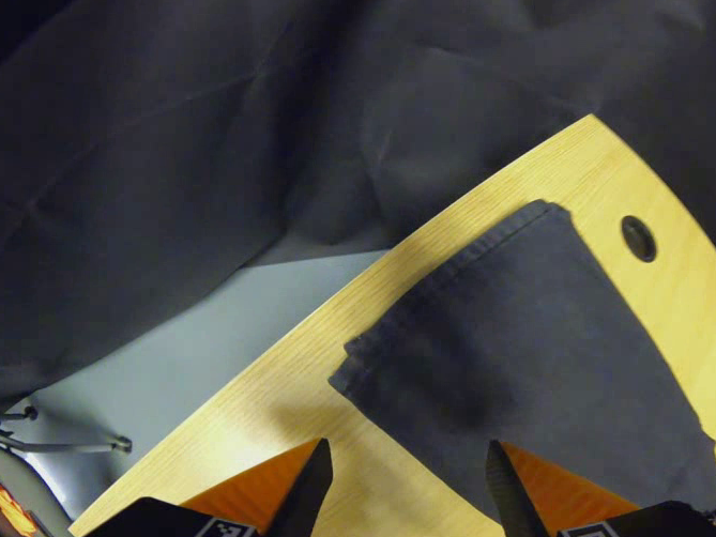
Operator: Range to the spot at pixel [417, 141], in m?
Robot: 0.535m.
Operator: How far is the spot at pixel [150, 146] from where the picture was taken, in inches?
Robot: 12.7in.
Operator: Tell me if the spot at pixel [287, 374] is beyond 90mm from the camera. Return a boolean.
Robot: True
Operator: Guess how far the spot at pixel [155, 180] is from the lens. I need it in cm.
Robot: 37.2cm.
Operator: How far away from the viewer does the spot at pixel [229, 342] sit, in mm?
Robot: 864mm.
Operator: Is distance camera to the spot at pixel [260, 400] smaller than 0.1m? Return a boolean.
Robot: False
